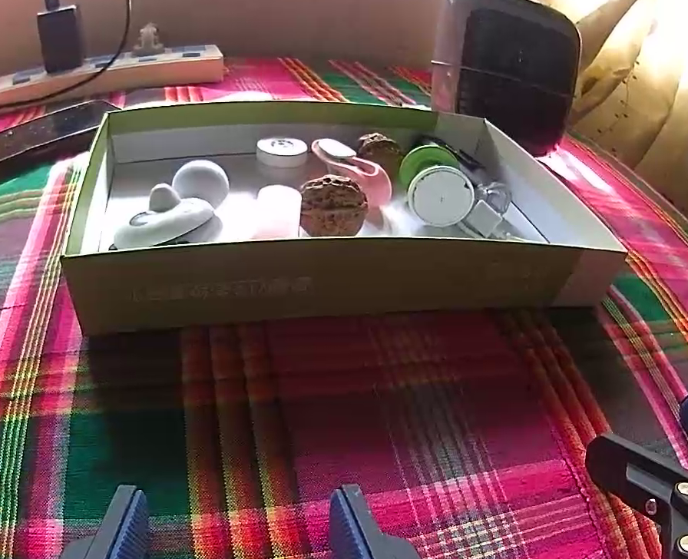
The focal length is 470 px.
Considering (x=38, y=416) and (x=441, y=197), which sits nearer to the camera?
(x=38, y=416)

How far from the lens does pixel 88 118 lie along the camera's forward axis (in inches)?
11.46

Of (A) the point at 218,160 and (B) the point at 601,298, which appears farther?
(A) the point at 218,160

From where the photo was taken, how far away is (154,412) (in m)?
0.132

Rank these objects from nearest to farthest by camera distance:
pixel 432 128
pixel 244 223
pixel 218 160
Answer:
pixel 244 223, pixel 218 160, pixel 432 128

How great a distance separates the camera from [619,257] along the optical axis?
202 mm

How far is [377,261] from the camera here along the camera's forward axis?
16.5 centimetres

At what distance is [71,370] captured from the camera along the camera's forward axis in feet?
0.453

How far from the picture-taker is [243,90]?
39.9cm

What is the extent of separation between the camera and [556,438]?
0.154 meters

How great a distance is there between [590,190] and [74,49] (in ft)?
1.559

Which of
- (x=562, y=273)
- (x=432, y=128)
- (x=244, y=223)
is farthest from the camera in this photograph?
(x=432, y=128)

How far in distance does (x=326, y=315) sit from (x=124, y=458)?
89 millimetres

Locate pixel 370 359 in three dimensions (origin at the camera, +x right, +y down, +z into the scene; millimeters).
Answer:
(10, 28, 165)

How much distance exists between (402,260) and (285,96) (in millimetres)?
285

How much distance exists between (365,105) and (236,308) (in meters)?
0.173

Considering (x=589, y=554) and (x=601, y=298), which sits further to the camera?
(x=601, y=298)

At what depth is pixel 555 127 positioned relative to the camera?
0.347 meters

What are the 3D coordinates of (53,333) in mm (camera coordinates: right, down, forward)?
(-106, 17, 149)

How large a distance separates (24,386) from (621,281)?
1.000 feet

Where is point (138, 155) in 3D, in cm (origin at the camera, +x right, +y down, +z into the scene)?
(-11.5, -7.7, 25.3)

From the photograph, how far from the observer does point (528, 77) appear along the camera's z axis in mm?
324

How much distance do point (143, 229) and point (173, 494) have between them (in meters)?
0.101
